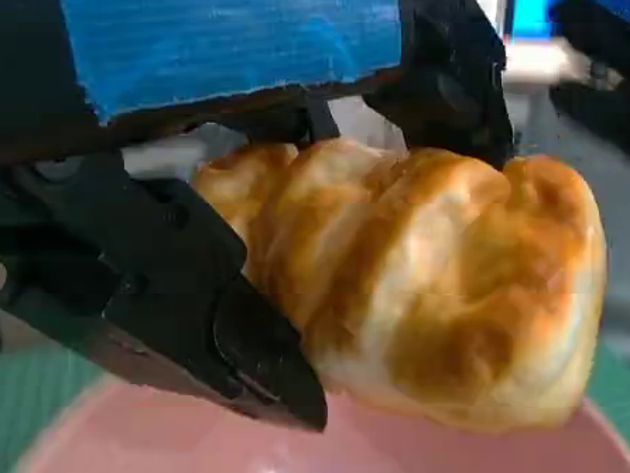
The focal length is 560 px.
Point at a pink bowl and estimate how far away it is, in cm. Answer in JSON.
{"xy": [126, 439], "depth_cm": 18.7}
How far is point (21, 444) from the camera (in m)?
0.284
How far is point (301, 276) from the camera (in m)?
0.113
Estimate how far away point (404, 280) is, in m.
0.107
